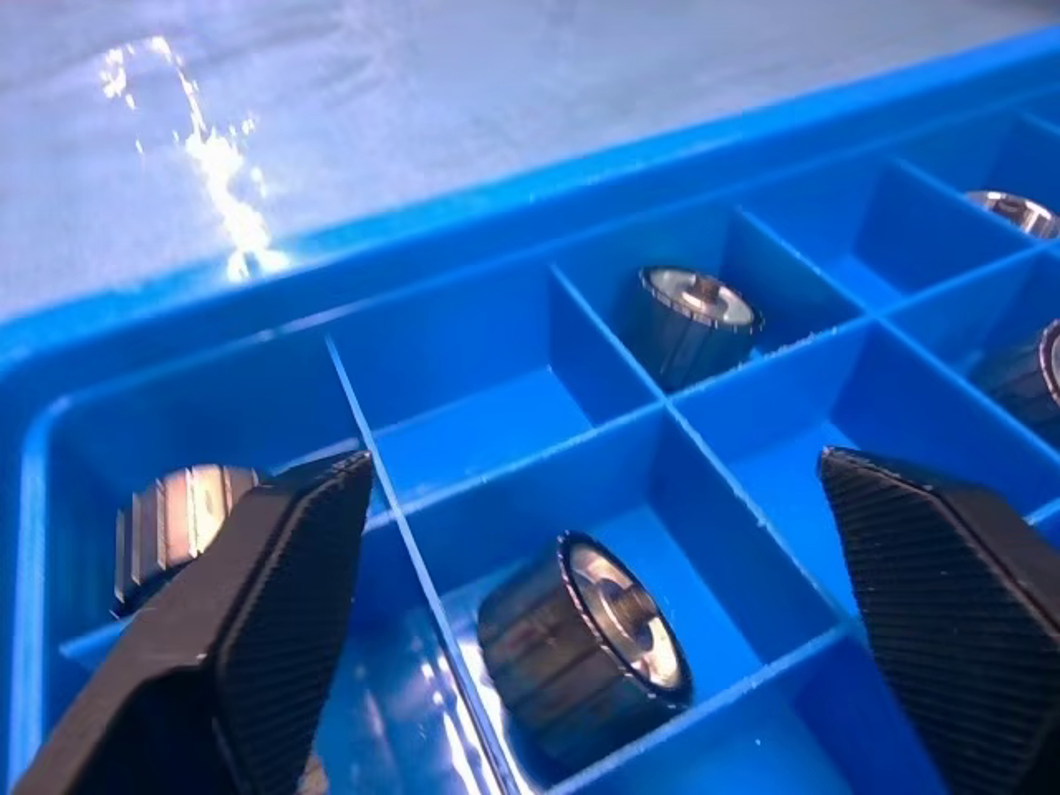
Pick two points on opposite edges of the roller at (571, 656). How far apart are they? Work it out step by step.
True size: about 3.4 cm
Endpoints: (503, 702), (653, 602)
Size in pixels = sqrt((653 - 503)^2 + (702 - 602)^2) = 180 px
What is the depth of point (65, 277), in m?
0.224
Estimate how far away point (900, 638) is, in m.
0.081
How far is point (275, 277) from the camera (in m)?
0.125
